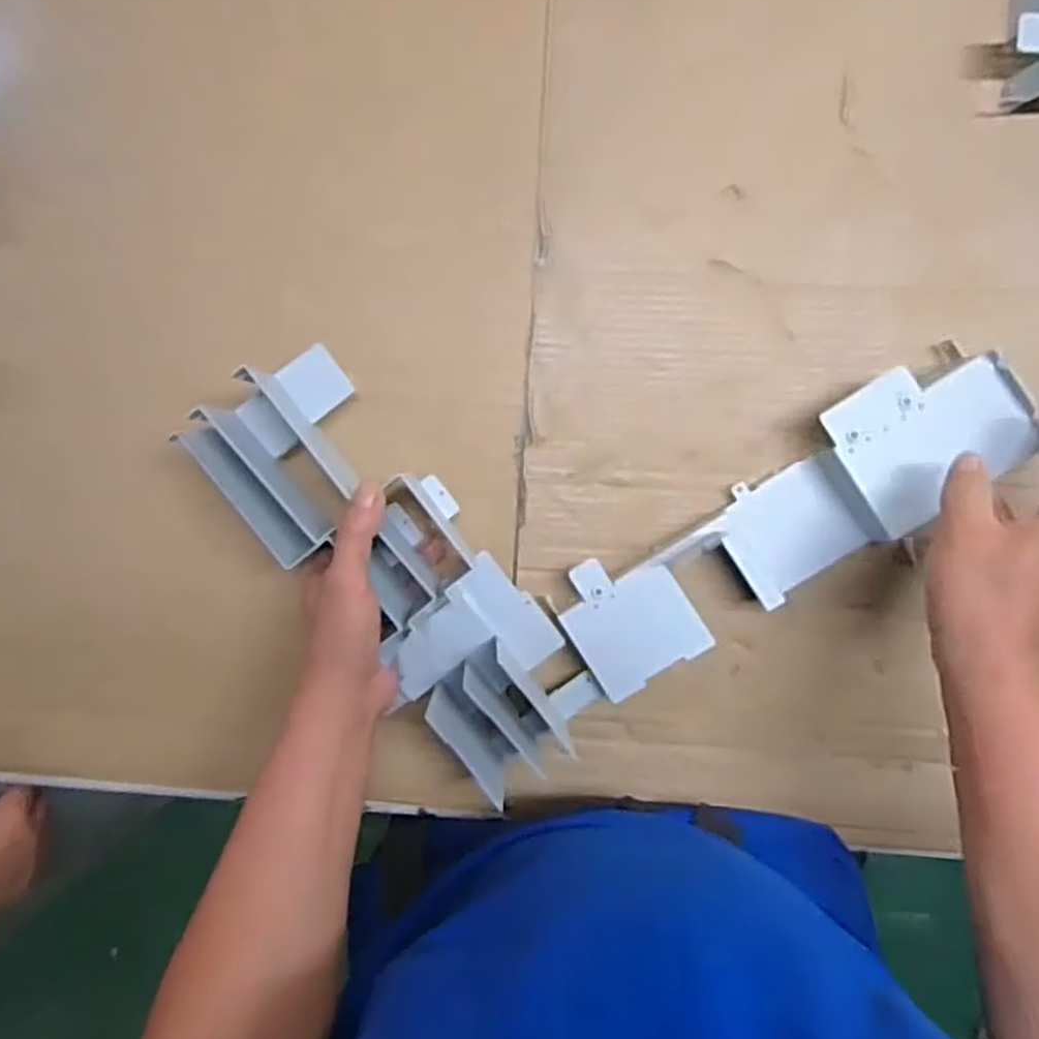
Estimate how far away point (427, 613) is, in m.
0.519
